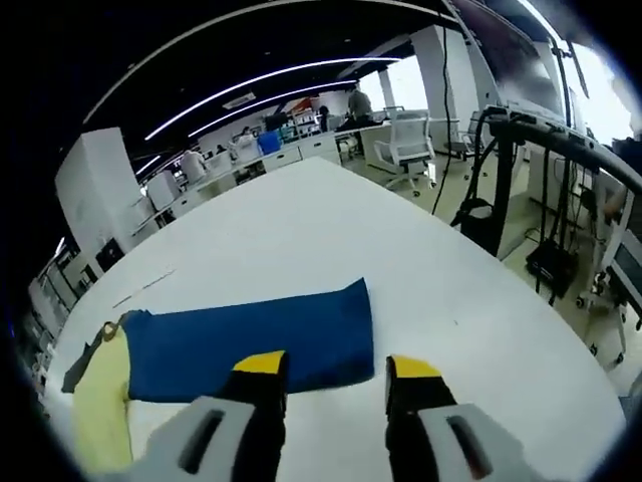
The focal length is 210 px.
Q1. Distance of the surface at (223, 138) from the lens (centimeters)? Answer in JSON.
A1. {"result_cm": 484.8}

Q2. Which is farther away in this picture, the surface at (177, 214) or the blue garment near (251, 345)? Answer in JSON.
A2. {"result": "surface at (177, 214)"}

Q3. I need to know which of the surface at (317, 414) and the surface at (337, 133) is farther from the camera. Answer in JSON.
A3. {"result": "surface at (337, 133)"}

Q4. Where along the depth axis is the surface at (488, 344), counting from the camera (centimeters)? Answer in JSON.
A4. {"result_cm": 11.9}

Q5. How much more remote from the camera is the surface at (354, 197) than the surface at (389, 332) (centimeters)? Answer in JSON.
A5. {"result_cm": 23.7}

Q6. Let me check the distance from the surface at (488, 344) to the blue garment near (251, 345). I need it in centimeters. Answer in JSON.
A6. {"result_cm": 20.4}

